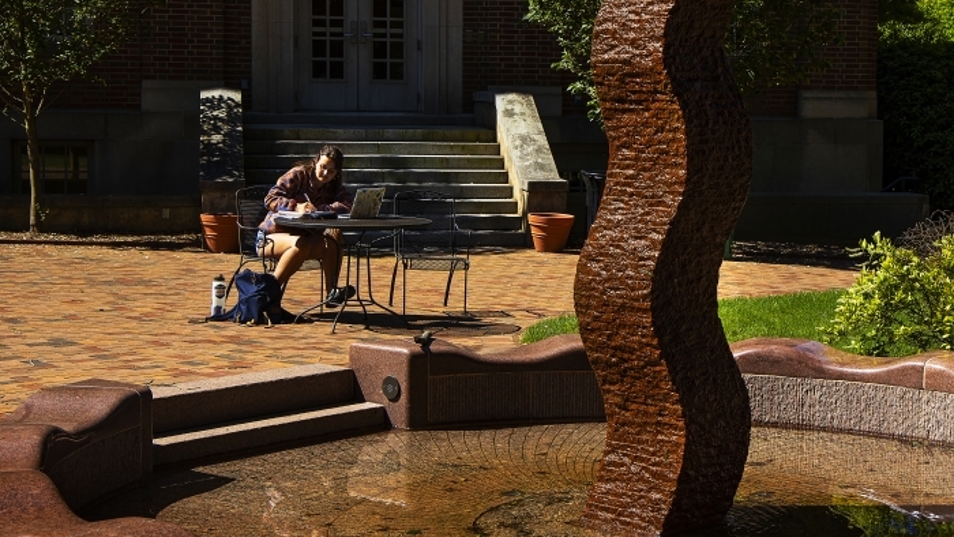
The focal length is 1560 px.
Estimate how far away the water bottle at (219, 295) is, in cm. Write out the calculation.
Opposite edges: (221, 273), (214, 317)
Actual size ≈ 30.2 cm
Size in the image = √((221 − 214)² + (317 − 273)²) = 45 px
Depth = focal length × actual size / size in the image = 1560 × 30.2 / 45 = 1046.9 cm
